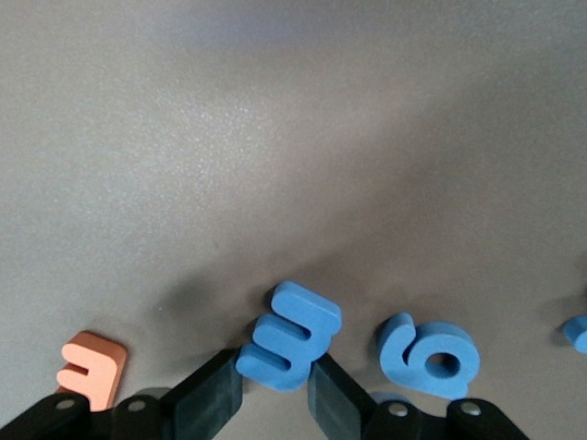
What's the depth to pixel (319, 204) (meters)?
It's roughly 0.13 m from the lens.
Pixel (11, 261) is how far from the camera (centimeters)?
I'd estimate 15 cm.
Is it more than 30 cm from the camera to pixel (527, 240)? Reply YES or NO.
NO
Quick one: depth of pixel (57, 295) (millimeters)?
Close to 149 mm.
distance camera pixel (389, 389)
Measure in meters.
Looks like 0.15 m.
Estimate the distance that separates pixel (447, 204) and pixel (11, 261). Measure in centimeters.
The distance is about 15 cm.
